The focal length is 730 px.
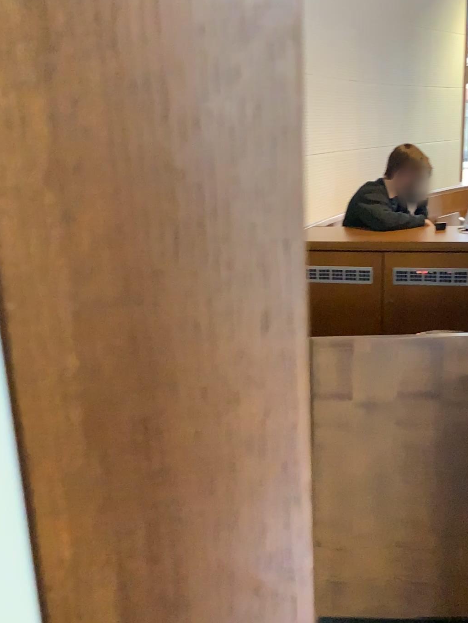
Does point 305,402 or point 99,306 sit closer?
point 99,306

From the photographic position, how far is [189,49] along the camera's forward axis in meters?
0.25

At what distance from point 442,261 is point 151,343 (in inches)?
121

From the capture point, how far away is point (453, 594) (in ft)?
6.66

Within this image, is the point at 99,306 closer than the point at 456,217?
Yes

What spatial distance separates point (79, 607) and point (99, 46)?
0.69 ft

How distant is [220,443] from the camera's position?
0.28 m

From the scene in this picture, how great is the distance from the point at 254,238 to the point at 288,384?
0.06m

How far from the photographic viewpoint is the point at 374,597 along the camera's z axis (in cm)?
205

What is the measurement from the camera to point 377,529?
6.55 feet

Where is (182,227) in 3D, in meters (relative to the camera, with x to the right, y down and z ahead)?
(-0.02, -0.03, 0.26)

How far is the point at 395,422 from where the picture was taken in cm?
192

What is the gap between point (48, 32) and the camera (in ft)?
0.79

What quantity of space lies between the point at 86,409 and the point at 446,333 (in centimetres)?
173

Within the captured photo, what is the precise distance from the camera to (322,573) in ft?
6.77

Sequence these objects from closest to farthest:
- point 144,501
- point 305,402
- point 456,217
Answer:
point 144,501
point 305,402
point 456,217

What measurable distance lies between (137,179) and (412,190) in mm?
3785

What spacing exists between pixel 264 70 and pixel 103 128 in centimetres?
6

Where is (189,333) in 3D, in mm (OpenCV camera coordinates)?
(-16, 8, 267)

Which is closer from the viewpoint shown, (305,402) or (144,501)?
(144,501)

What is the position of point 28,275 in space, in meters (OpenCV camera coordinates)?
(-0.07, -0.01, 0.26)

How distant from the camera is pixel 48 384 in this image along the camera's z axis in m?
0.27

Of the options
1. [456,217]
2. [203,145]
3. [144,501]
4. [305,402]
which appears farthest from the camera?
[456,217]
